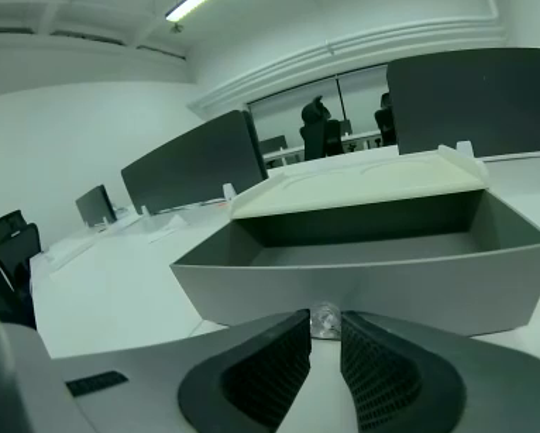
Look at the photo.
1. Quick one: how much further out is the spot at pixel (x=195, y=83) than the spot at pixel (x=143, y=323) in centimeters? No need to be exact. Number only.
357
2. How far away from the viewer does the spot at pixel (x=395, y=185) sit in centimeters? No need to be exact. Number only.
15
3. How far does the spot at pixel (x=278, y=206) lie from the point of view of this shot in centimeters? No need to be exact. Number only.
20
4. For this image, determine the depth of the spot at pixel (x=183, y=71). Answer in centimeters. No need to be exact. Number only.
358
5. I'd like the distance from the camera to the spot at pixel (x=494, y=309). Answer in centimeters. No need to be exact. Number only.
7
